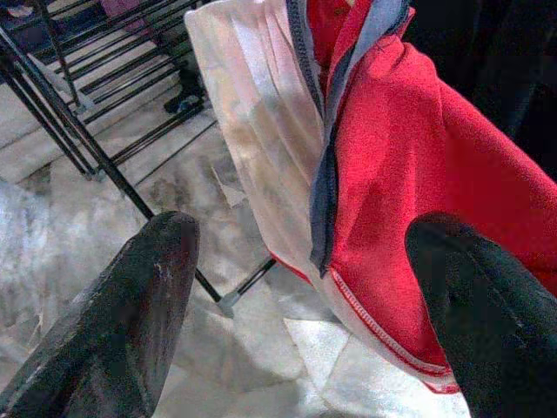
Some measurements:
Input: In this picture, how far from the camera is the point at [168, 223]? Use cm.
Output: Approximately 8.3 cm.
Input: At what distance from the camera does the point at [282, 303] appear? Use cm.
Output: Somewhere near 82.9 cm.
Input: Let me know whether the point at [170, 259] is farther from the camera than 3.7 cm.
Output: Yes
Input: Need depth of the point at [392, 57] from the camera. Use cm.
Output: The point at [392, 57] sits about 14.7 cm away.
